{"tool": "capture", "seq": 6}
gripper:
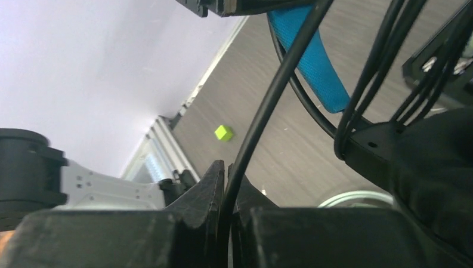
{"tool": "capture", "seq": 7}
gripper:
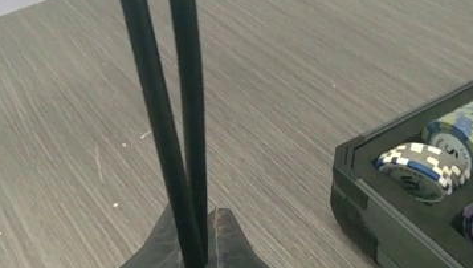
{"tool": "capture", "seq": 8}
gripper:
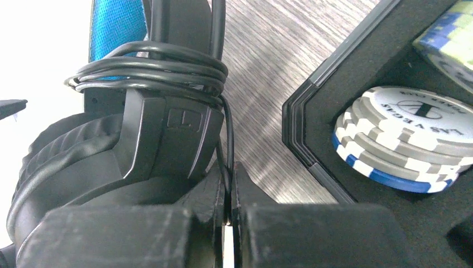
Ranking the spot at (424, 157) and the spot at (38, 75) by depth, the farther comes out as the spot at (38, 75).
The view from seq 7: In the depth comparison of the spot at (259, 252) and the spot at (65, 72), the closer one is the spot at (259, 252).
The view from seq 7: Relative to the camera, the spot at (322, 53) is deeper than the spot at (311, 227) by 13.5 cm.
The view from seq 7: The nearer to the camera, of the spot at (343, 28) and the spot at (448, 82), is the spot at (448, 82).
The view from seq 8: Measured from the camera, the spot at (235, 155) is 18.2 cm away.
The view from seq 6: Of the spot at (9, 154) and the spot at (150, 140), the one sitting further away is the spot at (150, 140).
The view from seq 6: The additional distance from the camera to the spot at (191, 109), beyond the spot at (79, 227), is 64.7 cm.
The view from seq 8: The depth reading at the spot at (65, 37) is 30.2 cm.
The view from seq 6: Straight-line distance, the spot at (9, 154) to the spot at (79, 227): 34.4 cm.
